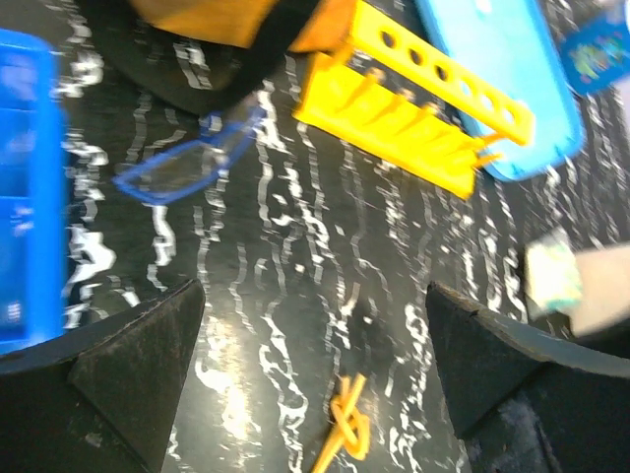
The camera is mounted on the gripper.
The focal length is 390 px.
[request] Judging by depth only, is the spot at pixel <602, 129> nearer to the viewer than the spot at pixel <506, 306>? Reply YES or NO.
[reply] NO
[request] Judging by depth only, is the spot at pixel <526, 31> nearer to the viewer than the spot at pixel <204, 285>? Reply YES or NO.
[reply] NO
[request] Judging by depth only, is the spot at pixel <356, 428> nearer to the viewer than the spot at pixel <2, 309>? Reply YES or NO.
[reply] NO
